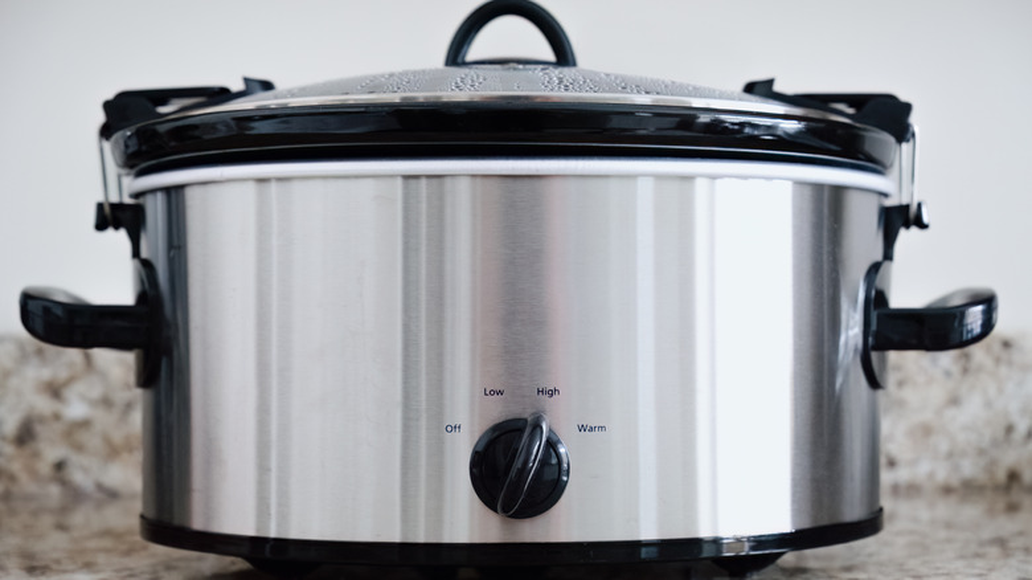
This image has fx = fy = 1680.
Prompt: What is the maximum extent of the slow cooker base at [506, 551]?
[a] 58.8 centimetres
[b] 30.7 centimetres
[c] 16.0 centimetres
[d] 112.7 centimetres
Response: b

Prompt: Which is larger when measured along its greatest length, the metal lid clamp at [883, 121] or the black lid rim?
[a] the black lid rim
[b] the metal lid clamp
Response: a

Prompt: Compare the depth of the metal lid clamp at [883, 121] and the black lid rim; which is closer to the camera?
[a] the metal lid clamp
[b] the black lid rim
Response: b

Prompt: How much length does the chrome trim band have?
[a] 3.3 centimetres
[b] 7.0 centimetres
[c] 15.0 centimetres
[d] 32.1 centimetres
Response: d

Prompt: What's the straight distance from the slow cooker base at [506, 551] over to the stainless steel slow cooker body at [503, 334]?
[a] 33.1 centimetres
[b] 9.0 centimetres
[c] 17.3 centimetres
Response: b

